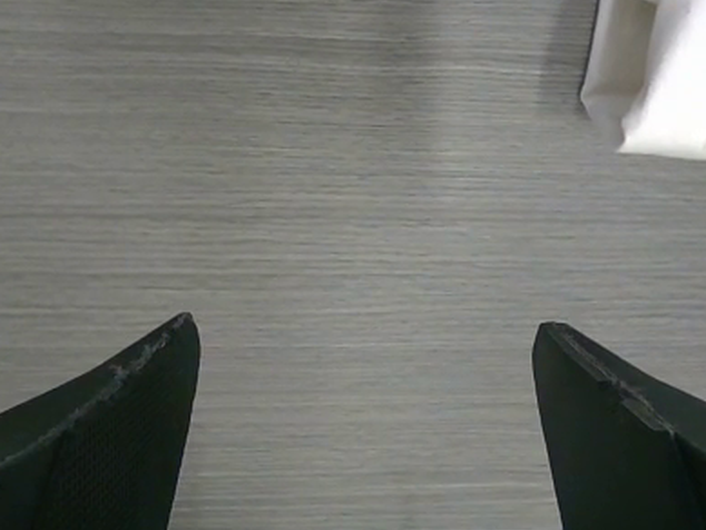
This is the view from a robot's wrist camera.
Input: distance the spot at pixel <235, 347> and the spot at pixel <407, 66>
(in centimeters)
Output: Around 13.7 centimetres.
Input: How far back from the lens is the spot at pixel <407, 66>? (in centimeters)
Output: Around 26.7 centimetres.
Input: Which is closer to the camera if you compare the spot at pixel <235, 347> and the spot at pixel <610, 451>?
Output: The spot at pixel <610, 451>.
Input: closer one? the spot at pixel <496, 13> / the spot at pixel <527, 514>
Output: The spot at pixel <496, 13>.
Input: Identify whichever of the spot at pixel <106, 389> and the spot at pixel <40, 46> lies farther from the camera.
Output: The spot at pixel <40, 46>.
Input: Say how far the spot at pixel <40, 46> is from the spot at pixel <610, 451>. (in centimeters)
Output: Around 24.3 centimetres.
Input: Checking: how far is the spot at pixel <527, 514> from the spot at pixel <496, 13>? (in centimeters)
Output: Around 23.6 centimetres.
